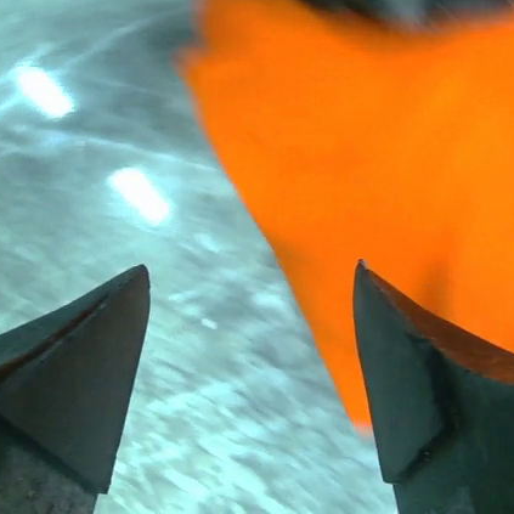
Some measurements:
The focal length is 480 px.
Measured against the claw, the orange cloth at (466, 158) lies right.
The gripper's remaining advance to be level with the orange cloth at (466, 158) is 2.8 inches.
